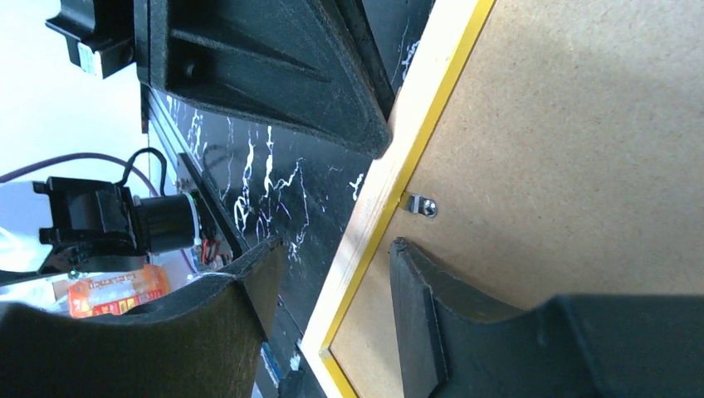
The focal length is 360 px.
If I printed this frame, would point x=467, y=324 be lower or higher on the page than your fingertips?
Lower.
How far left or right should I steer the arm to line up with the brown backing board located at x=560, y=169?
66 millimeters right.
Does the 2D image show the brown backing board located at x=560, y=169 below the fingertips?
No.
